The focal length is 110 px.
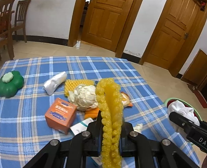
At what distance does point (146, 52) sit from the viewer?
171.1cm

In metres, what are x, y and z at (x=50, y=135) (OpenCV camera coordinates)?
(-0.106, 0.099, 0.170)

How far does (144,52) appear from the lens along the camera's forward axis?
1.70m

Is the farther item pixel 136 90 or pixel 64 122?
pixel 136 90

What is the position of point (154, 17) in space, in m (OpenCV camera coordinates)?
(0.782, -1.062, 1.275)

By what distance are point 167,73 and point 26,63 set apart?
2341 mm

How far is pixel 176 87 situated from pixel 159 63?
67.4 centimetres

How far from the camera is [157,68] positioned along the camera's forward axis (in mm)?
1963

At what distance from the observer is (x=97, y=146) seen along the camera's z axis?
0.07 m

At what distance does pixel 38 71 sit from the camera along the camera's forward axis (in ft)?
0.97

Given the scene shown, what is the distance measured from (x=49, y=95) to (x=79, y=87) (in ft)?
0.32

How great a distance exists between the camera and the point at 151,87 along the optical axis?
1384mm

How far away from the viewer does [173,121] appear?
14.5cm

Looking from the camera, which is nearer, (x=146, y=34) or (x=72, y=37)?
(x=146, y=34)

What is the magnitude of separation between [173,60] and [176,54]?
5.94 inches

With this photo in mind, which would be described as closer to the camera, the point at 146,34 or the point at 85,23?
the point at 146,34

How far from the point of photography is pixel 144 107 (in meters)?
0.28
